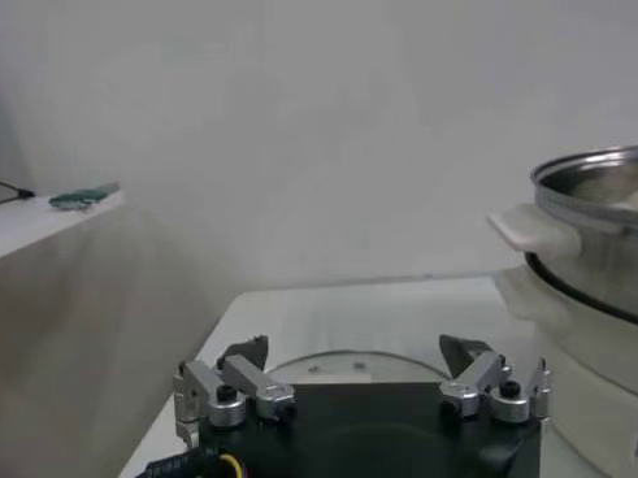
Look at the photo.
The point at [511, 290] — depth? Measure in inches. Depth: 14.1 inches.
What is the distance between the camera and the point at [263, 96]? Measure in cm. Roughly 64.9 centimeters.
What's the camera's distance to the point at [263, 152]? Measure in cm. Close to 67.6 centimeters.
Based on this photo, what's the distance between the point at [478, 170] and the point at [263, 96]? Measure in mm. It comes to 346 millimeters.
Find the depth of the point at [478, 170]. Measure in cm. About 64.4 centimeters.
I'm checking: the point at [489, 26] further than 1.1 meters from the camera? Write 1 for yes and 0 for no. 0
